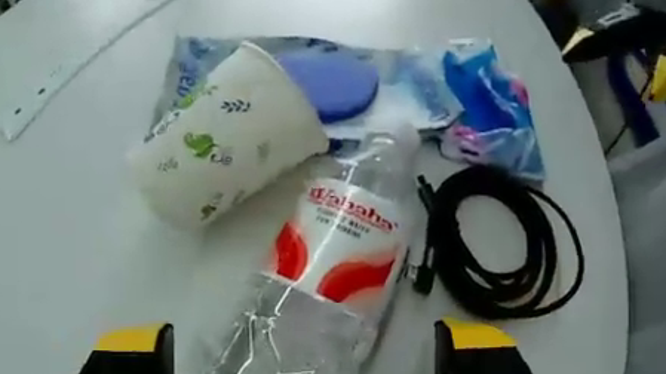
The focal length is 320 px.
Operator: right or left: where does the long white strip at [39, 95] have to go to get to the paper cup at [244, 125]?
Robot: right
Operator: Is the paper cup too wide for the robot's fingers, which open to 10cm?
Robot: no
